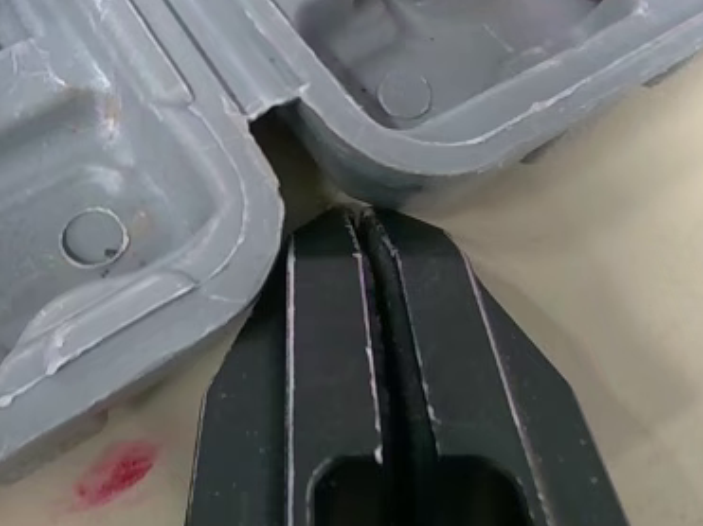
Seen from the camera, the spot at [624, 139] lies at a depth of 114 millimetres.
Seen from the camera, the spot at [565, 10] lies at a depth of 112 millimetres.
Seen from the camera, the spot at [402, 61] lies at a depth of 102 millimetres.
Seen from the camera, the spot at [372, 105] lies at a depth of 101 millimetres.
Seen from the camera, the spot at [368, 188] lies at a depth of 89 millimetres.
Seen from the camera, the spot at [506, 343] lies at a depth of 72 millimetres.
